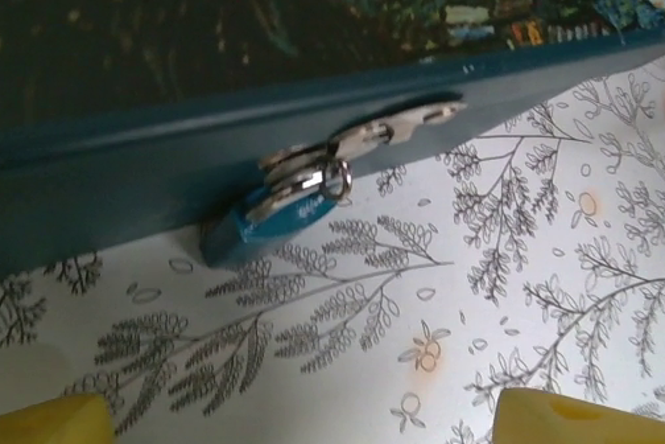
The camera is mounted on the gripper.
The Starry Night printed box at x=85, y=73 is to the right of the end effector, true? -> No.
Looking at the wrist feed, should the fingers be moved up or down to point at the Starry Night printed box? -> Up.
